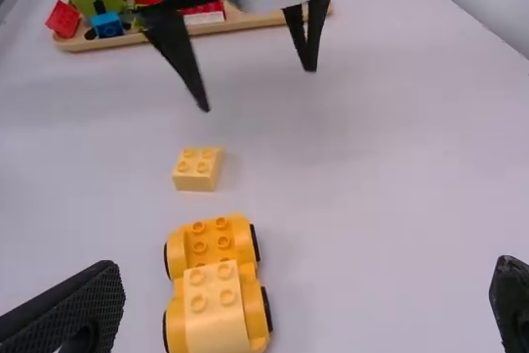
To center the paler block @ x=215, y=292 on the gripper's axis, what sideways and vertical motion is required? Left 5cm, down 10cm.
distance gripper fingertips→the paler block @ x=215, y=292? 14cm.
